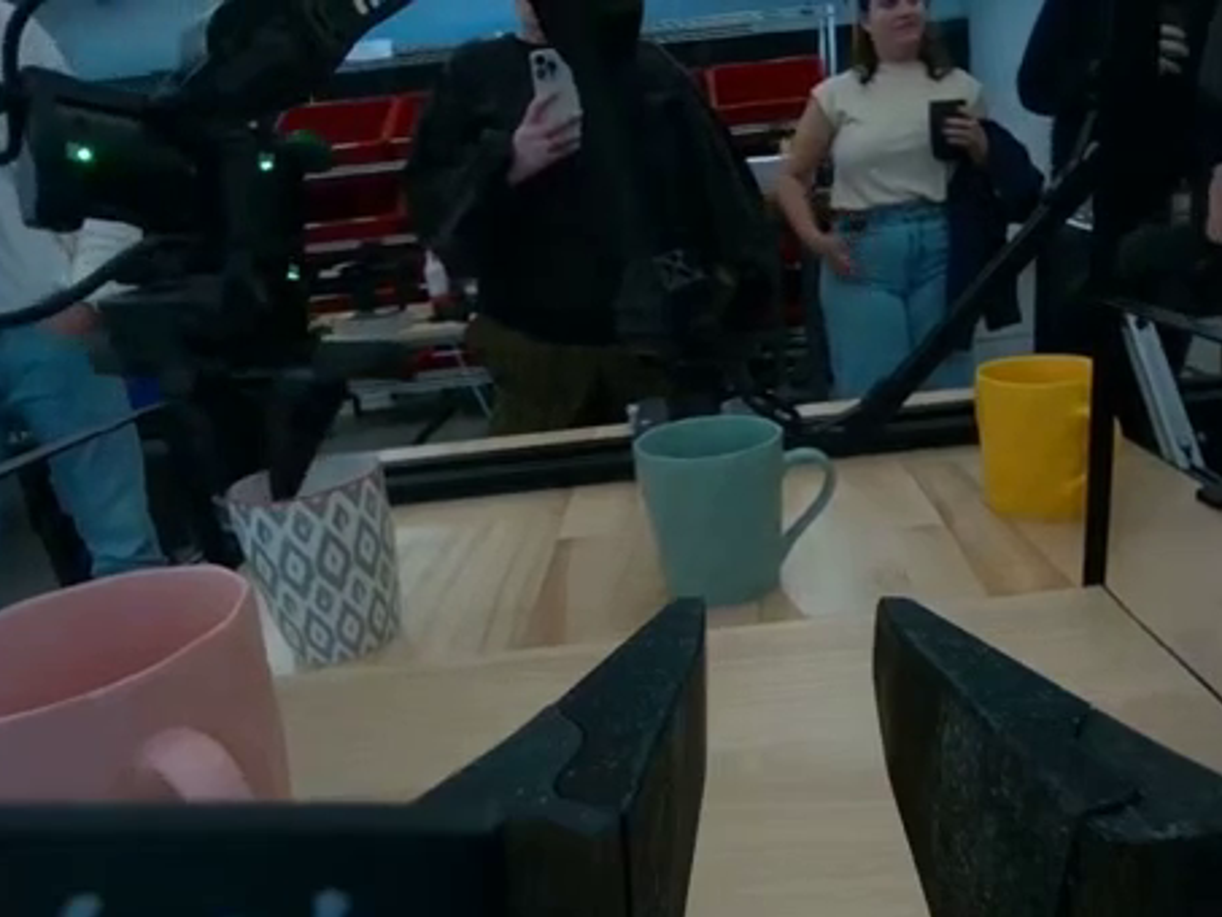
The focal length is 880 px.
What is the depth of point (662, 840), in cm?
7.2
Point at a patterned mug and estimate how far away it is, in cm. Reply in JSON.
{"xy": [322, 535], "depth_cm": 46.3}
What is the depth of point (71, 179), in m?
0.415
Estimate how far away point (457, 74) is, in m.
1.169
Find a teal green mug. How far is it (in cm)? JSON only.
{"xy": [716, 459], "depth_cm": 49.0}
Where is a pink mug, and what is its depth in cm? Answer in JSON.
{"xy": [93, 699], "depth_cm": 21.5}
